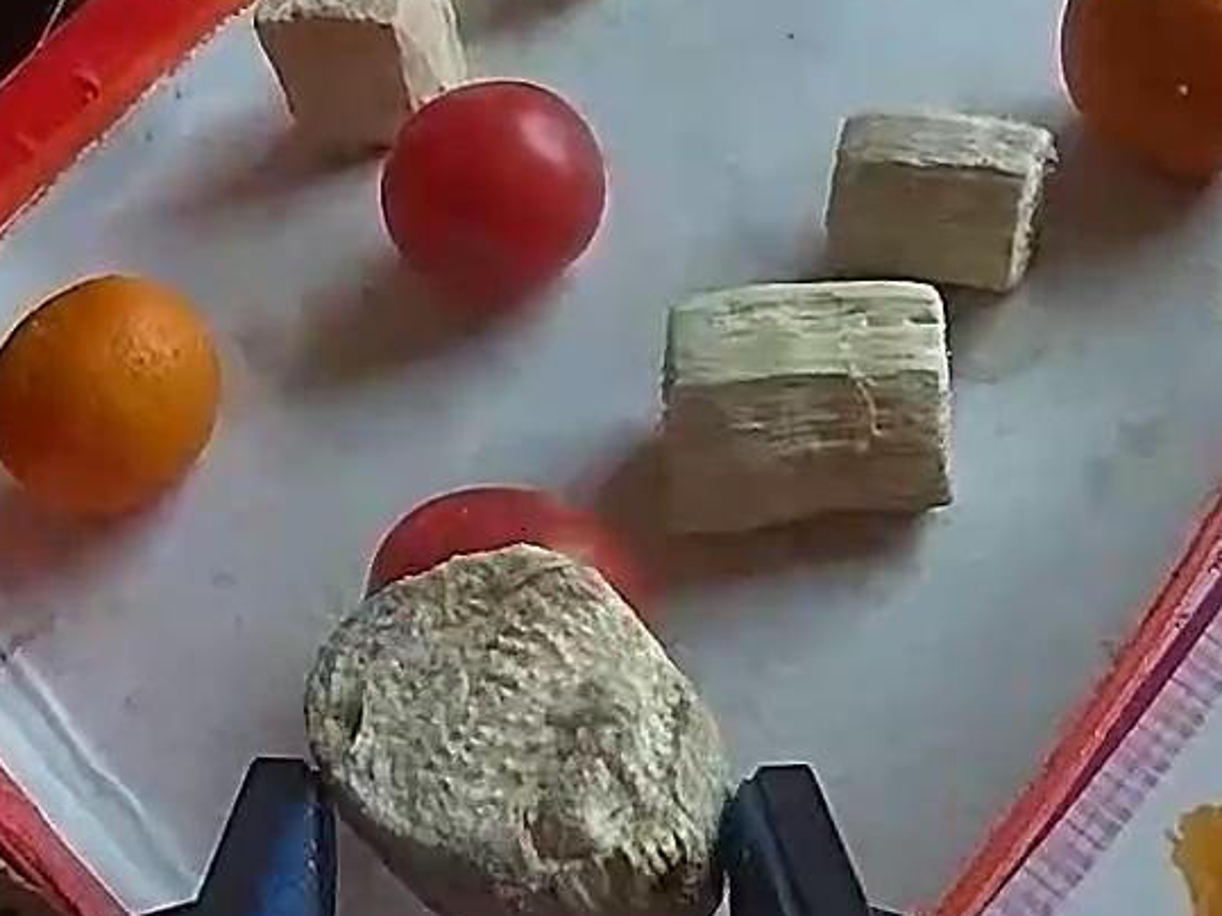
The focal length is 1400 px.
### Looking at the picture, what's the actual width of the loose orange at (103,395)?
3.6 centimeters

